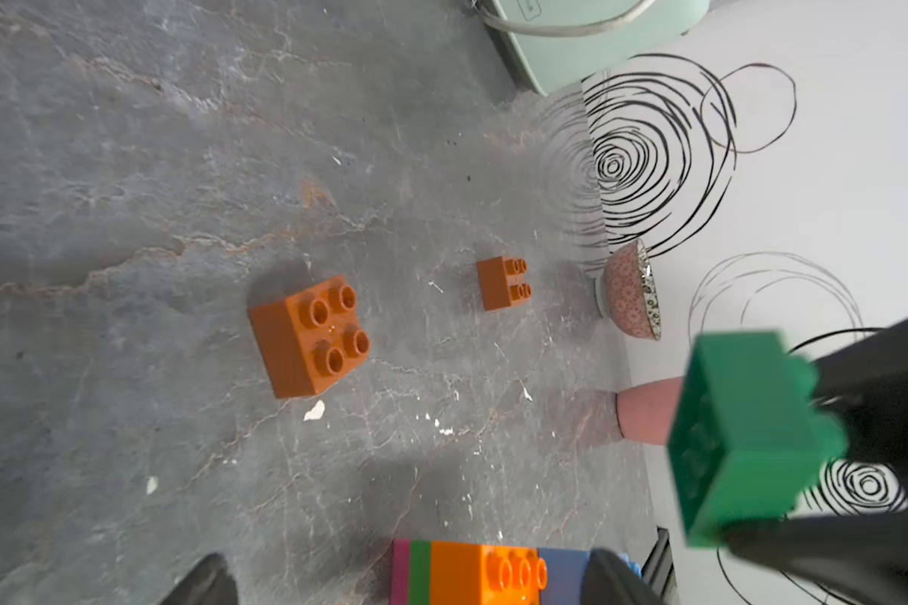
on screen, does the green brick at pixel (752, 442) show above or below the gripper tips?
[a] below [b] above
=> [b] above
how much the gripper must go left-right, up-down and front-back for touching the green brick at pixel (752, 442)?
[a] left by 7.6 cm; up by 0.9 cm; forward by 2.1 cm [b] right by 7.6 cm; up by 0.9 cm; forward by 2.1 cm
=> [b] right by 7.6 cm; up by 0.9 cm; forward by 2.1 cm
